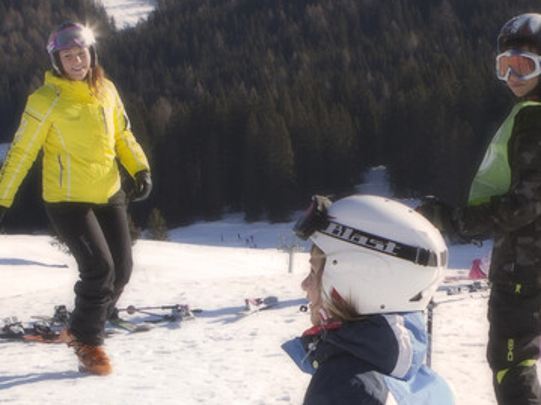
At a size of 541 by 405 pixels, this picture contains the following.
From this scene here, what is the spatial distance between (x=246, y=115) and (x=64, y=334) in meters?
56.7

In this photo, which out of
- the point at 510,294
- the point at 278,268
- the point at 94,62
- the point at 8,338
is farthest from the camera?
the point at 278,268

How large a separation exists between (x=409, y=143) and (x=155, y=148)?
15.3 metres

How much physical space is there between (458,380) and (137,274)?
12403 millimetres

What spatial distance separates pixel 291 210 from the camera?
208 feet

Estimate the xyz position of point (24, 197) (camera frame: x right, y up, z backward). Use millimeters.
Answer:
(-14112, 248, -60735)

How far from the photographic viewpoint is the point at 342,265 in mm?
2989

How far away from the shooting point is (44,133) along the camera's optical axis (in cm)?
730

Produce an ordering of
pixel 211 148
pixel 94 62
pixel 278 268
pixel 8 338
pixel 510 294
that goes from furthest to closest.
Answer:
pixel 211 148
pixel 278 268
pixel 8 338
pixel 94 62
pixel 510 294

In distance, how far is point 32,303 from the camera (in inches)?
561

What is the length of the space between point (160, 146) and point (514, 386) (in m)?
64.3

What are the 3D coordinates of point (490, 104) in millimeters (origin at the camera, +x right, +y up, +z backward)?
(11801, 5436, -63029)

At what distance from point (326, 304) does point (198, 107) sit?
65.8m

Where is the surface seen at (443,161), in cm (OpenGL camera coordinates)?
(926, 226, -6257)

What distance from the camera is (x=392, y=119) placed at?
217 feet

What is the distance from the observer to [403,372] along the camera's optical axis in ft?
9.45

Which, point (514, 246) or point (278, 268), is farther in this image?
point (278, 268)

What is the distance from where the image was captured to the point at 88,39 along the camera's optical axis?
723 cm

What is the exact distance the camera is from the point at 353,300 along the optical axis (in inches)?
118

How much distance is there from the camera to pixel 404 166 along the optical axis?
65182 millimetres

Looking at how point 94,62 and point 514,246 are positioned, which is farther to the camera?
point 94,62

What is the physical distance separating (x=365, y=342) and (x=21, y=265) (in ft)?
79.2

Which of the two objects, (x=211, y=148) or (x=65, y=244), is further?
(x=211, y=148)
